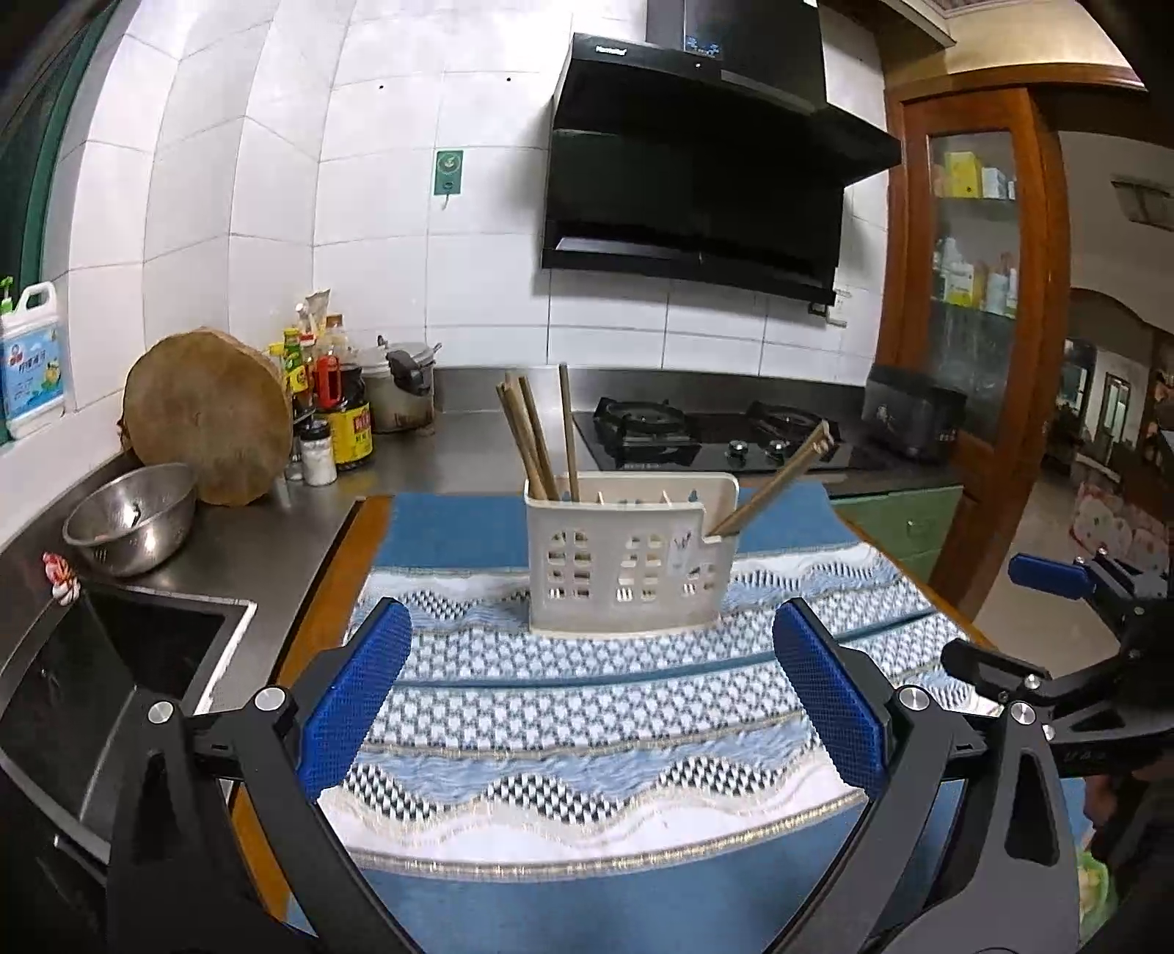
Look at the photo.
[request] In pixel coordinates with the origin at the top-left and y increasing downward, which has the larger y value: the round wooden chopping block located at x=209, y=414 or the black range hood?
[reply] the round wooden chopping block
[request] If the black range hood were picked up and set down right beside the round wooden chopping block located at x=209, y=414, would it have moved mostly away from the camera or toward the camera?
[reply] toward the camera
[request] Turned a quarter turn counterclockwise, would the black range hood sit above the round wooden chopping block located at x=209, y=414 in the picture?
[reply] yes
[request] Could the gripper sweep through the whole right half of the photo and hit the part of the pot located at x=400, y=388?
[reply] no
